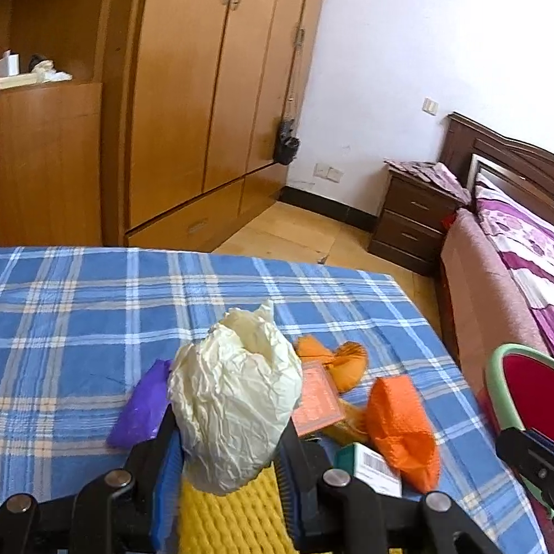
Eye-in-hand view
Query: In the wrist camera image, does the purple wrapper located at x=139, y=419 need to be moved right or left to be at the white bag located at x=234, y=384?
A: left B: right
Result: B
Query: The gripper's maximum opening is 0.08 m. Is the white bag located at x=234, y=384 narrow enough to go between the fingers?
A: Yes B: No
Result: A
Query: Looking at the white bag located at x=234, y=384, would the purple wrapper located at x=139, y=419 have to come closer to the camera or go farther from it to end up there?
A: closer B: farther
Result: A
